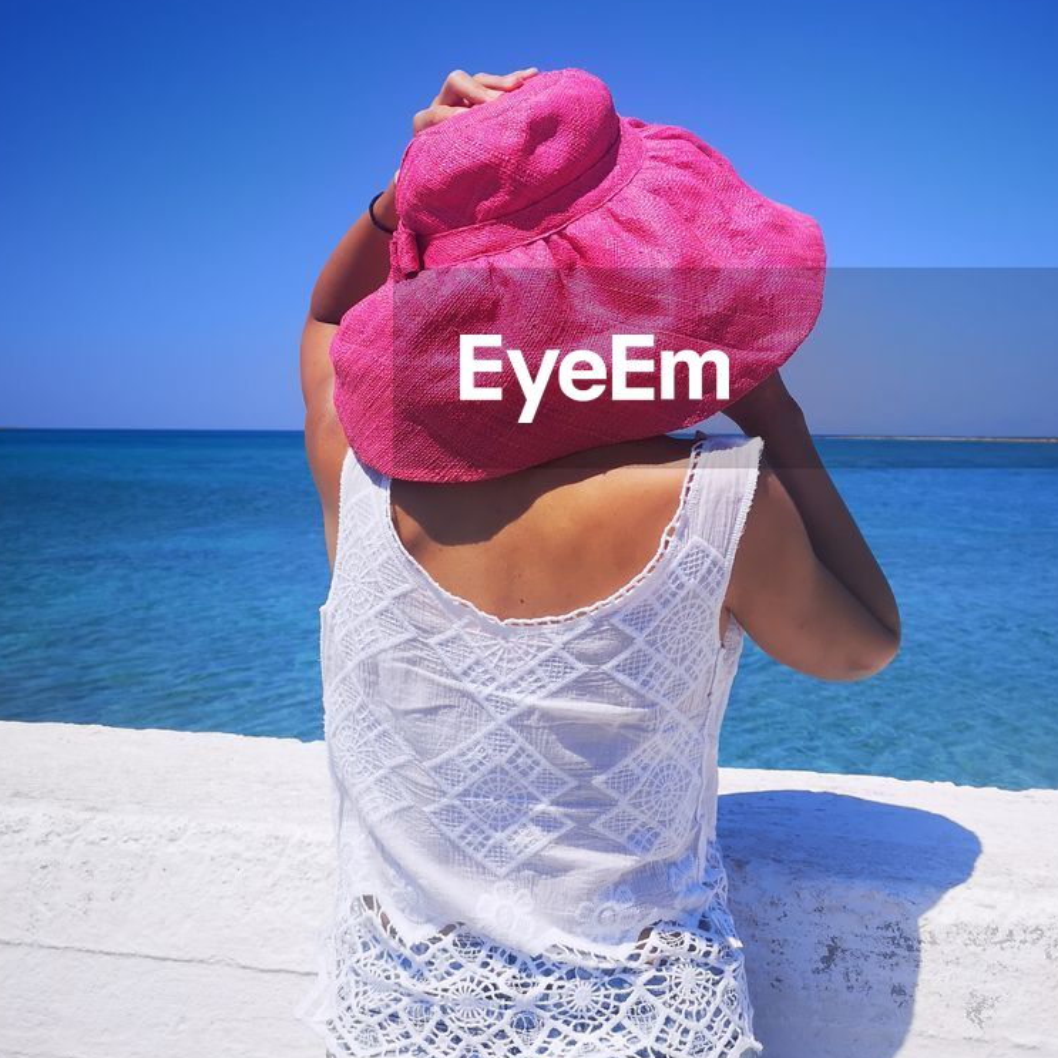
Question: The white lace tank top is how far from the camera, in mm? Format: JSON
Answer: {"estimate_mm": 1088}

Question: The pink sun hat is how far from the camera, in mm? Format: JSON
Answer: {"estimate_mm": 1045}

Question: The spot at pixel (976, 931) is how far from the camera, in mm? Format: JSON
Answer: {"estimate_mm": 1334}

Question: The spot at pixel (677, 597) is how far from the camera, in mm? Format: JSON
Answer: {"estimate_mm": 1053}

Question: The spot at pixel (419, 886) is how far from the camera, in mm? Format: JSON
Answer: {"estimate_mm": 1114}

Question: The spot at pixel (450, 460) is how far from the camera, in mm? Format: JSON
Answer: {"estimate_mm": 1066}

